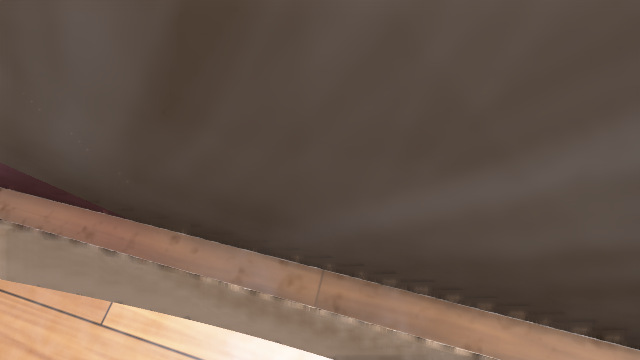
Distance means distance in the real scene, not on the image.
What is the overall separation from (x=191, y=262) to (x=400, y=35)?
715 mm

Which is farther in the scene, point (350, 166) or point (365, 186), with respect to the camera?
point (365, 186)

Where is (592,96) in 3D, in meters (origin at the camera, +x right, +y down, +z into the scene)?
(0.082, -0.025, 0.090)

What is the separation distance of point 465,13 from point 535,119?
0.051 metres

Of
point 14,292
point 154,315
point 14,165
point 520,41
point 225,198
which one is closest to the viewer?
point 520,41

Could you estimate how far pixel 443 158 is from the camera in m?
0.140

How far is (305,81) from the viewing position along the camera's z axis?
116 millimetres

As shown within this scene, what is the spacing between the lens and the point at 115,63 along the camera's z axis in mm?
139

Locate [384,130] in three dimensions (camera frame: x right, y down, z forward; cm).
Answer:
(2.9, -2.2, 13.2)

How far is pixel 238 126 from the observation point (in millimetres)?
163

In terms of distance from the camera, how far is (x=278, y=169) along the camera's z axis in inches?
8.03

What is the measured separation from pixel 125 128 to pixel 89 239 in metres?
0.709

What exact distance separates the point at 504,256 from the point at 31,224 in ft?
3.430

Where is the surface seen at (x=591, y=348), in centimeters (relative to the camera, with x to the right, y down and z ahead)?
(49.1, 30.5, 53.8)

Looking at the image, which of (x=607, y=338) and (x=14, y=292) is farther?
(x=14, y=292)

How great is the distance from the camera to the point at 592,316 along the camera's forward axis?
377 mm

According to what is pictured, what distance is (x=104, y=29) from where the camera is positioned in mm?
119

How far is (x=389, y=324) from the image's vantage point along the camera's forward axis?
1.931 ft

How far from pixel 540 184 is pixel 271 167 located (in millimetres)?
152

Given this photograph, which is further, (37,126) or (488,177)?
(37,126)

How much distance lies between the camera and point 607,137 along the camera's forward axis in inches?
4.05

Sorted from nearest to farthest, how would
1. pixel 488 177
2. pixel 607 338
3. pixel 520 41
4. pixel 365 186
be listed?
pixel 520 41
pixel 488 177
pixel 365 186
pixel 607 338

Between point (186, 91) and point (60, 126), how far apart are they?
17.1 cm
